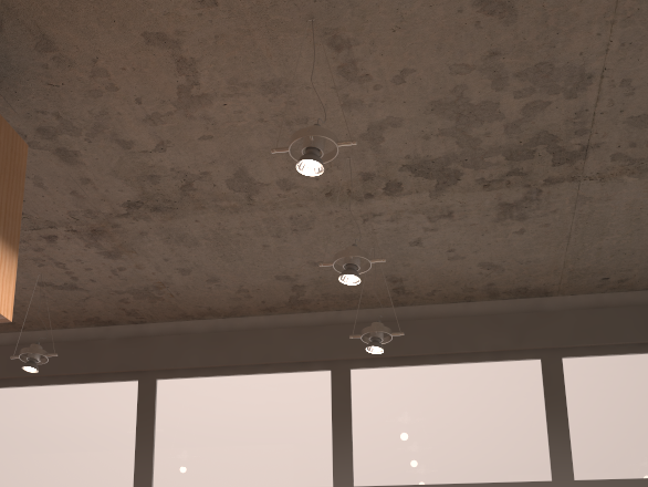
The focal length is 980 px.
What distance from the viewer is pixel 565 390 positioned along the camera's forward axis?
470 centimetres

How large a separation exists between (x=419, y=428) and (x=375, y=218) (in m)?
1.25

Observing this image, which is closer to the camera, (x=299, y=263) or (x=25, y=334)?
(x=299, y=263)

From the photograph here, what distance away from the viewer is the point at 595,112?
3298 millimetres

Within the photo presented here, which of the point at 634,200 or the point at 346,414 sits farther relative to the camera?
the point at 346,414

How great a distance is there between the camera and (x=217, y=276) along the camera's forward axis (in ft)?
14.9

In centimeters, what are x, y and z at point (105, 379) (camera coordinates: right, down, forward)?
(-116, 71, 506)

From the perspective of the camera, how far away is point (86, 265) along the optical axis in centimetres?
440

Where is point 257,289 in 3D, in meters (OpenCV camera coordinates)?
(-0.33, 0.22, 4.73)

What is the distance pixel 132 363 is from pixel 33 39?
2529 mm

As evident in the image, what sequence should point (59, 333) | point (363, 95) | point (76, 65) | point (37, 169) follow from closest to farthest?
point (76, 65)
point (363, 95)
point (37, 169)
point (59, 333)

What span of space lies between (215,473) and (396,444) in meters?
0.91

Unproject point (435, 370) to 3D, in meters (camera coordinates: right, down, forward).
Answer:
(0.55, 0.63, 4.83)

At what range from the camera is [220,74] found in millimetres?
3028

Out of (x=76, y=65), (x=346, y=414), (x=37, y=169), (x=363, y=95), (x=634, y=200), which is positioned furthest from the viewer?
(x=346, y=414)

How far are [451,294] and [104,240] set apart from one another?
173cm

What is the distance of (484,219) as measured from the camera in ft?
13.3

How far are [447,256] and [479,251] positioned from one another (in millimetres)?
141

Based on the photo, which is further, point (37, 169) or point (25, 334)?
point (25, 334)

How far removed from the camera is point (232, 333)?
16.5 ft

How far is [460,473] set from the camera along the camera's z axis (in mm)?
4611

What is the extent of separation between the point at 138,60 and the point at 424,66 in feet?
2.82

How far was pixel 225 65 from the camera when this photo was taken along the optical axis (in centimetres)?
298
